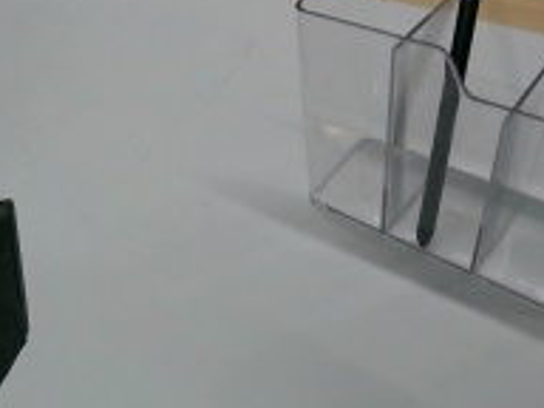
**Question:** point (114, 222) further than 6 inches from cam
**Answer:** yep

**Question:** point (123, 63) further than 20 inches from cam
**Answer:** nope

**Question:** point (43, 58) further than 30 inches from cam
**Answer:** nope

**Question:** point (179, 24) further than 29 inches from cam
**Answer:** nope

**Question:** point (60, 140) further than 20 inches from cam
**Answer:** nope

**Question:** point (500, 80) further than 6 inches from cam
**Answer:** yep

